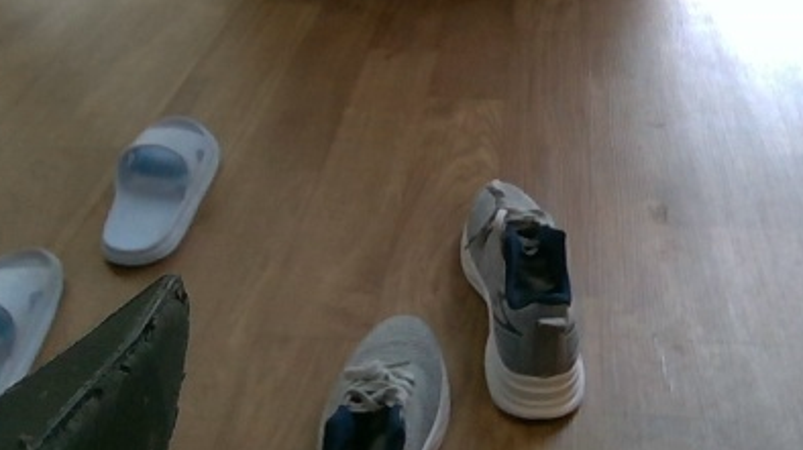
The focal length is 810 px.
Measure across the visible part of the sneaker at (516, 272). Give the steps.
Physical size ≈ 22.2 cm
Edge pixels: (504, 184), (537, 418)
Size in the image = √((537 - 504)² + (418 - 184)²) = 236 px
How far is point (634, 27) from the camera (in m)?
1.278
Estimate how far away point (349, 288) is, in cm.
80.4
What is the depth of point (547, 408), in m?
0.677
